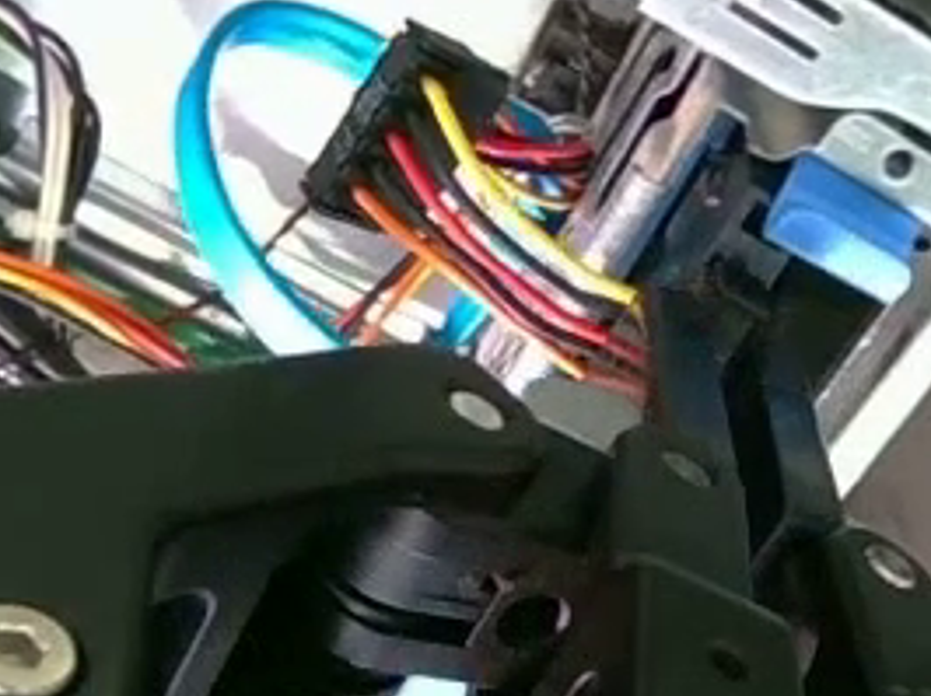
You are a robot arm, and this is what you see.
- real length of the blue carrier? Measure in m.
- 0.016 meters
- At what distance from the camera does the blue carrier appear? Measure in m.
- 0.151 meters
